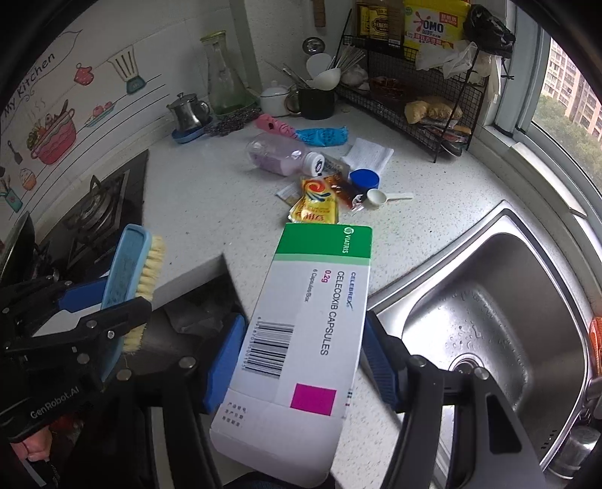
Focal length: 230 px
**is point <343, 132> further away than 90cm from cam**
nope

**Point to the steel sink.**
<489, 319>

